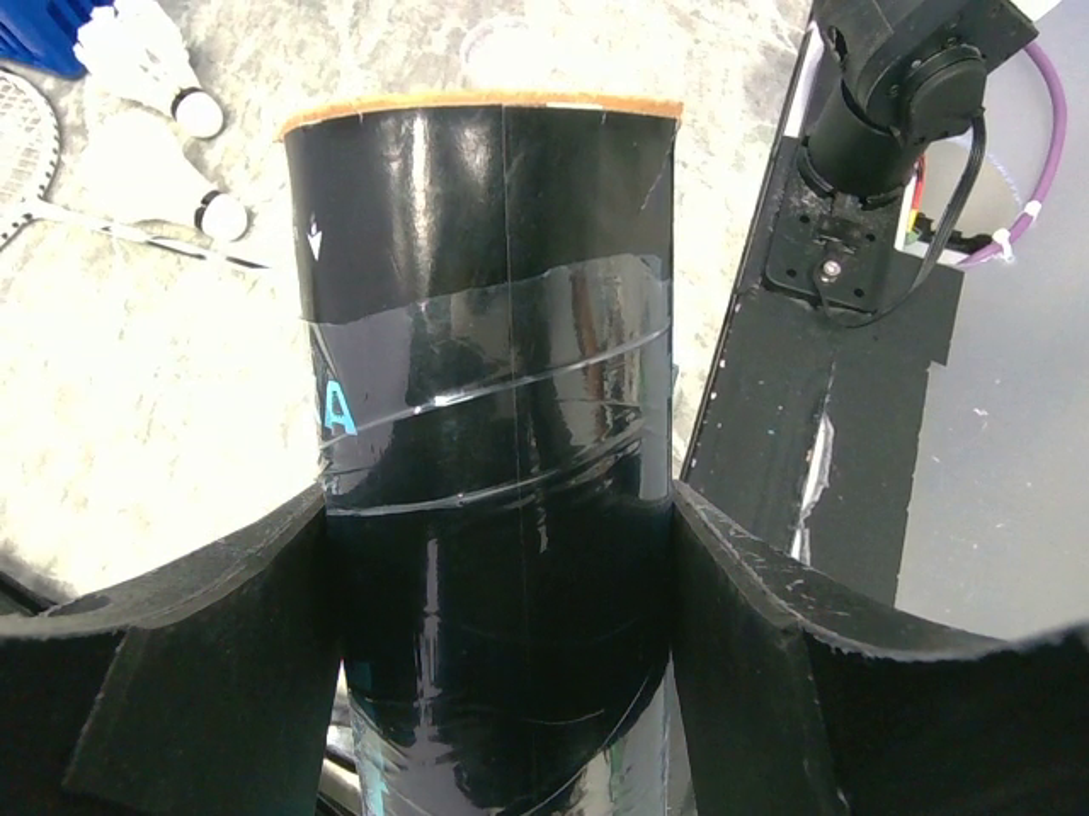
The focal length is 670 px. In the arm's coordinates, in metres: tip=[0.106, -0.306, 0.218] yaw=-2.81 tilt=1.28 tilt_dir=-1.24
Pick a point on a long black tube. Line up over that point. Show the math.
Long black tube: pixel (494, 391)
Going straight down, the gripper lands at: (515, 491)
Gap right in the image ~ -0.001 m
Gap up in the image ~ -0.003 m
Image right, in the arm's axes = (cos(yaw), sin(yaw)) = (cos(-2.81), sin(-2.81)) = (-0.946, -0.326)
Image up, in the arm's axes = (-sin(yaw), cos(yaw)) = (0.326, -0.946)
Move = gap right * image right + gap up * image up = -0.001 * (-0.946, -0.326) + (-0.003) * (0.326, -0.946) = (0.000, 0.003) m
Goal = tip + move = (0.106, -0.306) + (0.000, 0.003) = (0.106, -0.303) m
Distance to move = sqrt(0.000**2 + 0.003**2) = 0.003 m
Lined up to begin with (within 0.02 m)? 0.003 < 0.02, so yes
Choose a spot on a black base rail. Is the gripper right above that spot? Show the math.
Black base rail: pixel (817, 442)
Going straight down, the gripper lands at: (515, 491)
Gap right in the image ~ 0.152 m
Gap up in the image ~ 0.085 m
Image right, in the arm's axes = (cos(yaw), sin(yaw)) = (cos(-2.81), sin(-2.81)) = (-0.946, -0.326)
Image up, in the arm's axes = (-sin(yaw), cos(yaw)) = (0.326, -0.946)
Move = gap right * image right + gap up * image up = 0.152 * (-0.946, -0.326) + 0.085 * (0.326, -0.946) = (-0.116, -0.130) m
Goal = tip + move = (0.106, -0.306) + (-0.116, -0.130) = (-0.010, -0.436) m
Distance to move = sqrt((-0.116)**2 + (-0.130)**2) = 0.174 m
Lined up (within 0.02 m)? 0.174 >= 0.02, so no
